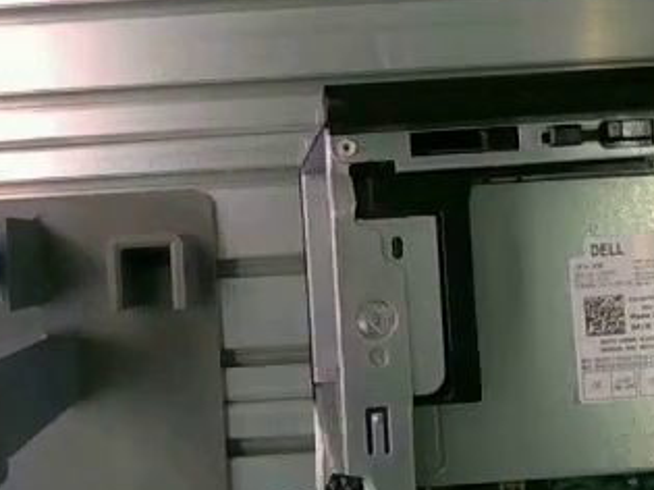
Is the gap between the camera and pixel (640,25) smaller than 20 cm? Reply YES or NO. NO
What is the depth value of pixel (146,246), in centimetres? About 31.8 cm
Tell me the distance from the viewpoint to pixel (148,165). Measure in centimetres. About 36.1 cm
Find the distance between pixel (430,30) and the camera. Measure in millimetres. About 368 mm
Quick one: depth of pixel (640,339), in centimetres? About 21.6 cm
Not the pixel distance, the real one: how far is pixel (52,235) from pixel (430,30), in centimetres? About 19.1 cm
